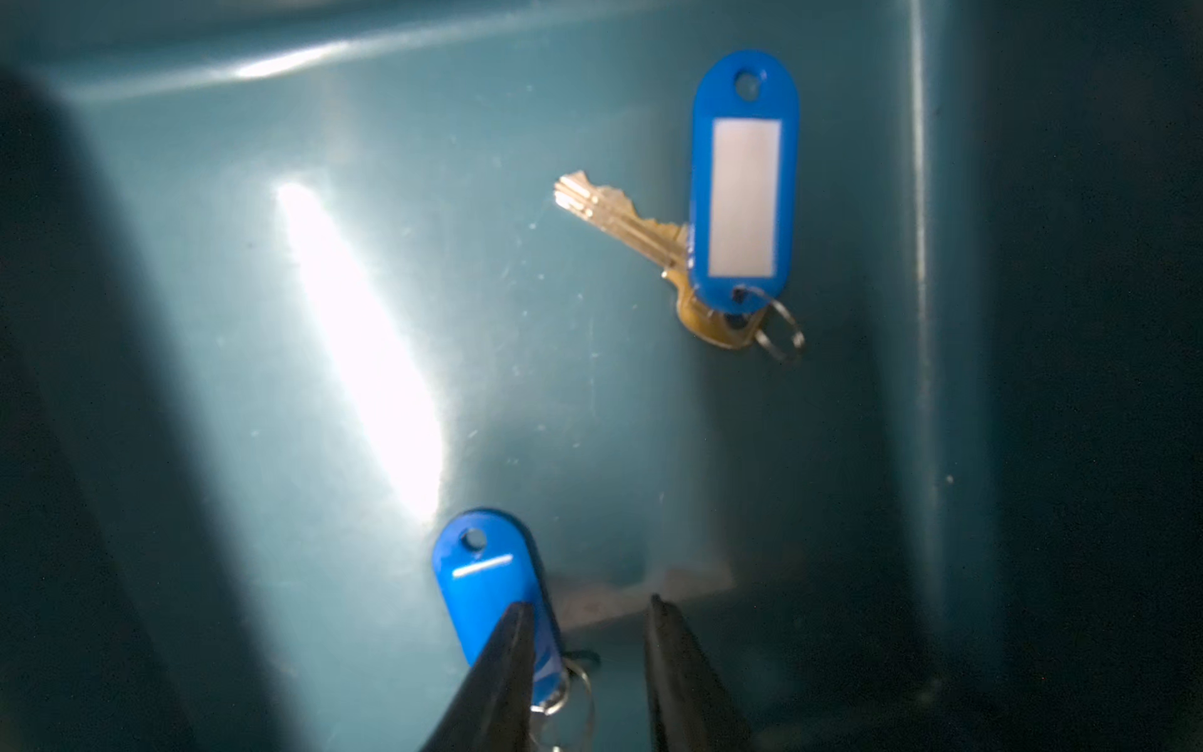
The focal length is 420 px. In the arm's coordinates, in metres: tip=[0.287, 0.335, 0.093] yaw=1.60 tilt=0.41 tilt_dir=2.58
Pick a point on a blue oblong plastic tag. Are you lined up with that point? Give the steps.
Blue oblong plastic tag: pixel (742, 194)
Going straight down, the gripper lands at: (582, 597)
Error right in the picture ≈ 0.031 m
Error up in the picture ≈ 0.087 m
Picture right, in the arm's axes = (cos(yaw), sin(yaw)) = (cos(1.60), sin(1.60)) = (-0.029, 1.000)
Picture up, in the arm's axes = (-sin(yaw), cos(yaw)) = (-1.000, -0.029)
Move = error right * picture right + error up * picture up = 0.031 * (-0.029, 1.000) + 0.087 * (-1.000, -0.029) = (-0.088, 0.028) m
New position = tip + move = (0.287, 0.335) + (-0.088, 0.028) = (0.199, 0.363) m
Distance to move = sqrt((-0.088)^2 + 0.028^2) = 0.092 m
Lined up (within 0.02 m)? 0.092 >= 0.02, so no
